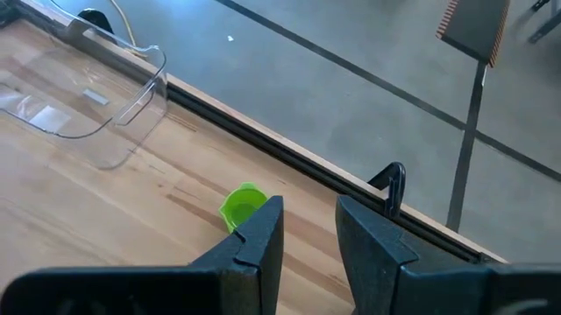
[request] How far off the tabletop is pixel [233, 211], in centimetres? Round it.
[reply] Its height is 2 cm.
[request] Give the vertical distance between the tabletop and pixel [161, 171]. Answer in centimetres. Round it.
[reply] Its height is 0 cm.
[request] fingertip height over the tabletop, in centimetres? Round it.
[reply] The drop is 31 cm.
